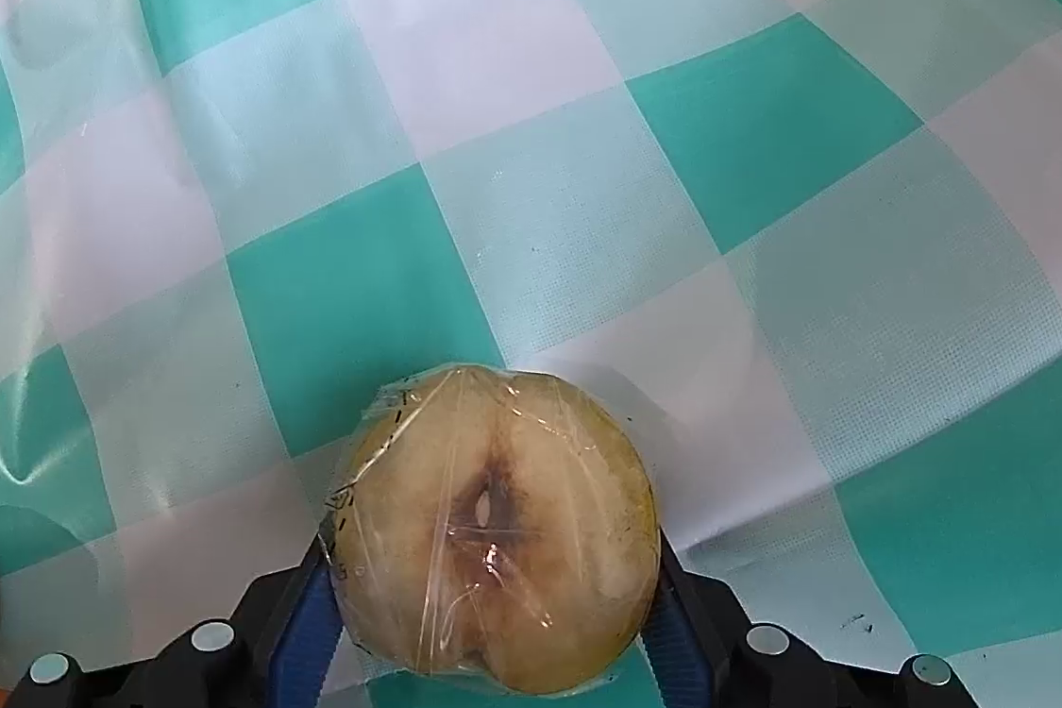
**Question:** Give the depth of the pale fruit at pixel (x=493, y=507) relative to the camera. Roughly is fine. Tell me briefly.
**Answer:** Approximately 4 inches.

